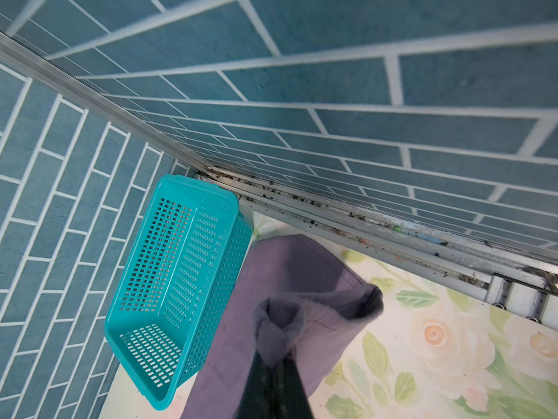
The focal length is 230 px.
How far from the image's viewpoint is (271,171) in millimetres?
454

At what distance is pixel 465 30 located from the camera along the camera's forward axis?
9.2 cm

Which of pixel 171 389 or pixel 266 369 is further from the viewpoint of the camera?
pixel 171 389

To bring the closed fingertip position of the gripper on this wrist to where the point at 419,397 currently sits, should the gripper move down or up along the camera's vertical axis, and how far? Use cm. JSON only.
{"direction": "down", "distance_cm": 16.8}

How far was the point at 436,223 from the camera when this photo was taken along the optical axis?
0.349 m

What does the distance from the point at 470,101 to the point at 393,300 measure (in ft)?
0.935

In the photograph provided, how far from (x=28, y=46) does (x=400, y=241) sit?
0.618 m

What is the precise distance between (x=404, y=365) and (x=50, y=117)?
0.679m

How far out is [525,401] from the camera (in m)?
0.253

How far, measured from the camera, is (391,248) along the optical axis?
38.2 cm

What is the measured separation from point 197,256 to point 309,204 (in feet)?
0.945

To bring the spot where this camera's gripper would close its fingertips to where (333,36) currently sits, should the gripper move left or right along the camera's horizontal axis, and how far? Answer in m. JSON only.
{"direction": "right", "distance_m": 0.030}

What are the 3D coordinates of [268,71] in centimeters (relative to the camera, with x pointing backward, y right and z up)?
(-15.9, -0.8, 8.6)

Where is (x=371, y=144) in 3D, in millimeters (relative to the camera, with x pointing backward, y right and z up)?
(-197, 75, 49)

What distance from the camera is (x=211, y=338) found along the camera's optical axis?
1.444 feet

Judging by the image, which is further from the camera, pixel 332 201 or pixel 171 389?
pixel 332 201

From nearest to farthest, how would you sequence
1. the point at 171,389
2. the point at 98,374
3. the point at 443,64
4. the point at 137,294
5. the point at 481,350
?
the point at 443,64 < the point at 481,350 < the point at 171,389 < the point at 137,294 < the point at 98,374

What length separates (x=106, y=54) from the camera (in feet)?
0.786

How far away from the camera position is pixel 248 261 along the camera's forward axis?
0.471 m

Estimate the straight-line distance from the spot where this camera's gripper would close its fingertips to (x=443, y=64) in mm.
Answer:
137

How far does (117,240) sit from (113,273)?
8.2 cm

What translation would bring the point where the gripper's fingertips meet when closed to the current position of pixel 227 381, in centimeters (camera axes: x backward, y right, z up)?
(-32.7, -9.1, -24.4)

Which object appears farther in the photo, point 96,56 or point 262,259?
point 262,259

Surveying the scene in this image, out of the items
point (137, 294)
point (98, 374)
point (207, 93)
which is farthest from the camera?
point (98, 374)

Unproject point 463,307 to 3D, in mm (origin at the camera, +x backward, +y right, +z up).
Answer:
(-299, 230, -115)

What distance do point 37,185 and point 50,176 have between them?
24 millimetres

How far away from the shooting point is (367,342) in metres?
0.338
